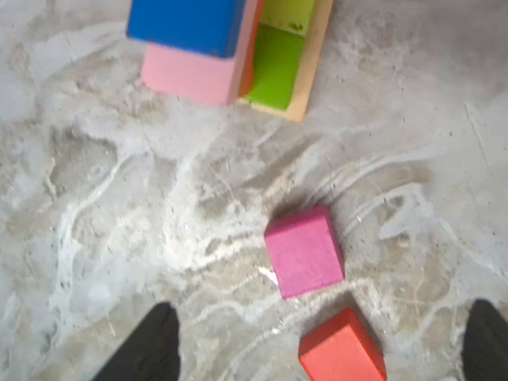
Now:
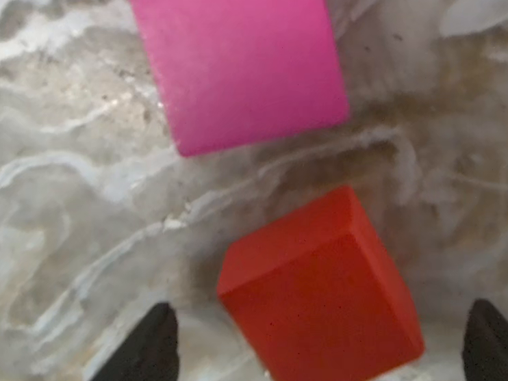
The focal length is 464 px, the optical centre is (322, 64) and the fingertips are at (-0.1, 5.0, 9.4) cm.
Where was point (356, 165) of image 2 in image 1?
[351, 296]
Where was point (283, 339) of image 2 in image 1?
out of view
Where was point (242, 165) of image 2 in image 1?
[304, 300]
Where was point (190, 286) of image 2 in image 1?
[283, 362]
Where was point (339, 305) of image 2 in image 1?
[349, 360]
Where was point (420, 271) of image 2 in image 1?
[387, 346]
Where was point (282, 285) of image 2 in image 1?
[325, 353]
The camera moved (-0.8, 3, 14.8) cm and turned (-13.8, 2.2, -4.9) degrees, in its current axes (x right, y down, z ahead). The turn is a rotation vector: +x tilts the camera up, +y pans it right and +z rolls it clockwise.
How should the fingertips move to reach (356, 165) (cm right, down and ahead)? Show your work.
Match in image 1: (351, 296)
Lens distortion: small, but non-square pixels can throw off triangulation
Depth by eye: about 9.5 cm
Right of the camera: about 0.7 cm
Down from the camera: about 1.9 cm
From the fingertips = (right, down, depth) - fingertips = (0.7, 1.9, 9.5) - (-0.1, 5.0, 9.4) = (0.8, -3.1, 0.1) cm
Would the fingertips close on that exact spot? no
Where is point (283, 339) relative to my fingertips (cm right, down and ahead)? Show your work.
Match in image 1: out of view, so can't triangulate
Depth by eye: about 8.8 cm
Right of the camera: about -0.7 cm
Down from the camera: about 4.9 cm
From the fingertips = (right, down, depth) - fingertips = (-0.7, 4.9, 8.8) - (-0.1, 5.0, 9.4) = (-0.6, -0.1, -0.6) cm
Would the fingertips close on that exact spot? yes
